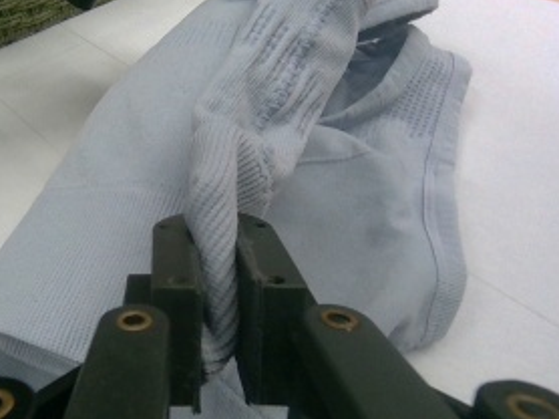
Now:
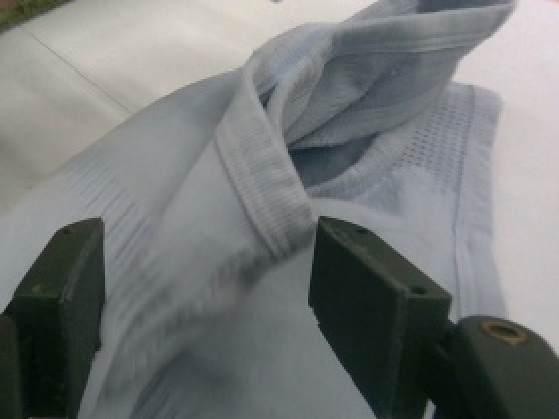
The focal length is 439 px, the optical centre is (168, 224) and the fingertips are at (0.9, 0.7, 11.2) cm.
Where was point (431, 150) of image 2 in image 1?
[417, 98]
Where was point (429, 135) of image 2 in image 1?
[418, 86]
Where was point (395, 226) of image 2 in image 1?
[379, 158]
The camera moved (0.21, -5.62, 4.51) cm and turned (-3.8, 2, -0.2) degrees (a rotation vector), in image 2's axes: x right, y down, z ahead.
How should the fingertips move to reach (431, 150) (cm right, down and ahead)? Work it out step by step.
Match in image 1: (417, 98)
Lens distortion: small
Corrected for the turn = (417, 98) rotated by (3.8, -2, 0.2) degrees = (403, 69)
Shift in y = 69 − 150 = -81 px
Pixels from centre = 69 − 224 = -155 px
Depth = (focal length × move down − pixels from centre × move ahead) / shift = (439 × (-5.62) − (-155) × 4.51) / (-81) = (-2467.18 − (-699.05)) / (-81) = -1768.13 / (-81) = 21.8 cm
Right of the camera ≈ 13.2 cm
Down from the camera ≈ -3.8 cm
Offset = (right, down, depth) − fingertips = (13.2, -3.8, 21.8) − (0.9, 0.7, 11.2) = (12.3, -4.5, 10.6) cm
Would closing now pinch that exact spot? no
